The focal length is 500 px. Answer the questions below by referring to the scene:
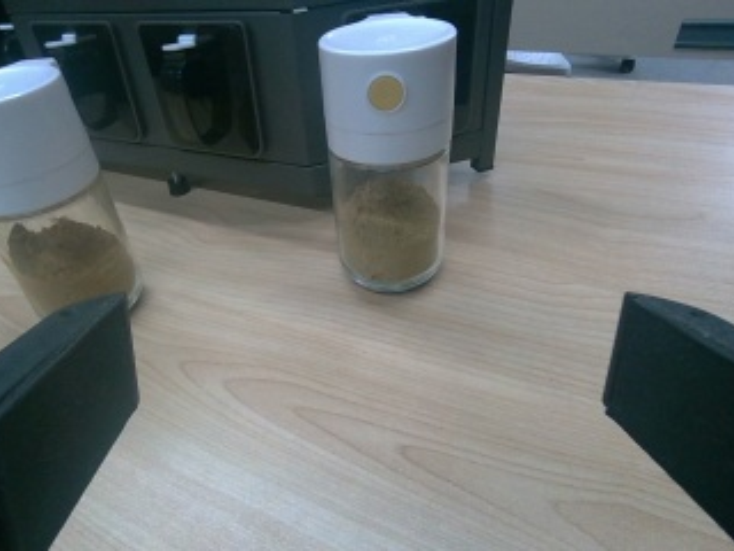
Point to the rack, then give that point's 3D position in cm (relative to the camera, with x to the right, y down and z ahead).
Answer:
(264, 70), at (-5.9, -11.9, 28.4)

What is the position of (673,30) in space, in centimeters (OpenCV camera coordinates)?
(85.1, -68.3, 146.3)

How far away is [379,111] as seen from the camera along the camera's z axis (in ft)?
0.683

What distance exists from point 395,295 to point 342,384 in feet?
0.217

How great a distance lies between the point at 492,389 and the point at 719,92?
42.3 centimetres

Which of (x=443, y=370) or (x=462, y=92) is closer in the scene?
(x=443, y=370)

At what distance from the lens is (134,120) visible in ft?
1.150

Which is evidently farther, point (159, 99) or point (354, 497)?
point (159, 99)

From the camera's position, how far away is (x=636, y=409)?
9.4cm

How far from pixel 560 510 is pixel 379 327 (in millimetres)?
111

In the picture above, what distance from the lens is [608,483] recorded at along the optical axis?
0.613 feet

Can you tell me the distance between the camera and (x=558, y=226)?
12.52 inches

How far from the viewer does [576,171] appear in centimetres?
37.3

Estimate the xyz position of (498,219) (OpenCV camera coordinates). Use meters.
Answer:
(0.083, -0.036, 0.327)

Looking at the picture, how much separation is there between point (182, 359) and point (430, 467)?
5.06 inches

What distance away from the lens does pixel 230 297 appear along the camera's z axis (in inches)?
10.86

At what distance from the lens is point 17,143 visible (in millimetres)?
191

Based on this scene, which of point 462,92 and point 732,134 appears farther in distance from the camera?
point 732,134
